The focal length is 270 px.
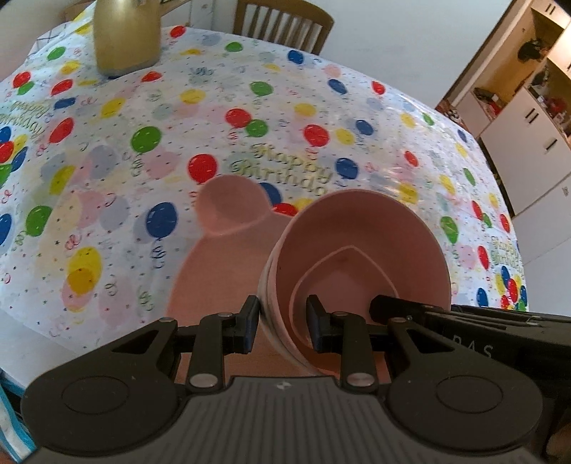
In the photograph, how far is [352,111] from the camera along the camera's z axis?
1.556ft

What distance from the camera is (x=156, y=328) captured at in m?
0.084

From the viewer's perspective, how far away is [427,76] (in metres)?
1.077

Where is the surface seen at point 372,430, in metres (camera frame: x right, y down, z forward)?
(0.018, 0.040, 0.042)

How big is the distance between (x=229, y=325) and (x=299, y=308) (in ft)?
0.213

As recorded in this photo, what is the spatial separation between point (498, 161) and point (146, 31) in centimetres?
277.7

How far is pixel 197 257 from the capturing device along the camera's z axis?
22.0 cm

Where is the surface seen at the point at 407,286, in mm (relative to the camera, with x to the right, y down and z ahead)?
(84, 32, 164)

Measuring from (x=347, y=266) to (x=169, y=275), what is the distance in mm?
183

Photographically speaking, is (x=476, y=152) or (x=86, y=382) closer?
(x=86, y=382)

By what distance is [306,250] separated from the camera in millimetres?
159

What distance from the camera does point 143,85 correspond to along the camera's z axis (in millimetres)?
362

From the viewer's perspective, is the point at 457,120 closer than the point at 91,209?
No

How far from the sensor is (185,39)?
0.464 meters

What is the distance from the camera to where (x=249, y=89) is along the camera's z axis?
0.424m

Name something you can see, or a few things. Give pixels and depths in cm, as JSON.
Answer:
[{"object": "pink eared plate", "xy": [221, 228], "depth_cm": 24.4}, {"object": "worktop", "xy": [107, 160], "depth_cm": 29.2}]

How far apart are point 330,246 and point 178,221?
0.630 ft

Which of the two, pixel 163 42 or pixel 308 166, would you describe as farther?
pixel 163 42
